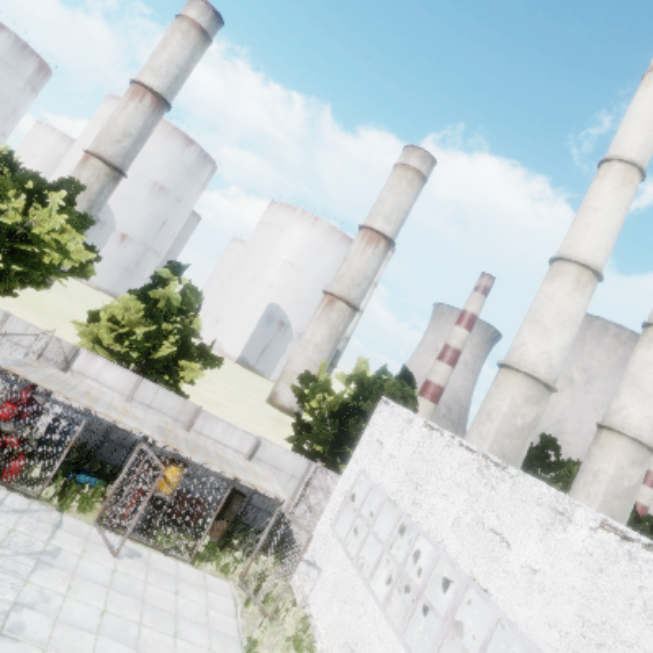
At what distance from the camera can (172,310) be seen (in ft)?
83.0

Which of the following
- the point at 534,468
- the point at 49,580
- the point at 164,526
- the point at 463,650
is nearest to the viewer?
the point at 463,650

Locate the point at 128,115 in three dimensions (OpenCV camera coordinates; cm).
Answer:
(-2480, -2671, 6393)

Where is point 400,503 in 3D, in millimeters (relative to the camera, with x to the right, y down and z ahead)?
(2386, 5534, 17382)

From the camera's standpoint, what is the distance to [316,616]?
18.7m

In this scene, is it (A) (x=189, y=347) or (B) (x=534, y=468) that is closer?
(A) (x=189, y=347)

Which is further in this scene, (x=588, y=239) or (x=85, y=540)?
(x=588, y=239)

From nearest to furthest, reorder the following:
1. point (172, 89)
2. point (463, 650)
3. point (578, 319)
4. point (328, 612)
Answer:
point (463, 650), point (328, 612), point (578, 319), point (172, 89)

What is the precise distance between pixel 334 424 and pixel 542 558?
17.6 metres

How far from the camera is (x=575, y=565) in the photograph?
1077cm

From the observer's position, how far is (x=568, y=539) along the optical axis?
1117 centimetres

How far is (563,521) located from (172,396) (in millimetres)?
16988

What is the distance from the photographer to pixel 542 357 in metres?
25.0

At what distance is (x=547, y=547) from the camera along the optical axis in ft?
37.9

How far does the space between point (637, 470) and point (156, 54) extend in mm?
68057

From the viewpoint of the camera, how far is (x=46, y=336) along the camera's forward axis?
21270mm

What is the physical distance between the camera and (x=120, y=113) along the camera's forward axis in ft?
210

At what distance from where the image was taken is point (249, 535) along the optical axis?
78.8 ft

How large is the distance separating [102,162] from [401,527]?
58.7 m

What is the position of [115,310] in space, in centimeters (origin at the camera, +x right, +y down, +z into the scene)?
(-945, -86, 2387)

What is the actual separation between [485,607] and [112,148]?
63485 mm

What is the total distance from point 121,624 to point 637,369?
85.6 feet

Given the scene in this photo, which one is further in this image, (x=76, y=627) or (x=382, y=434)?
(x=382, y=434)
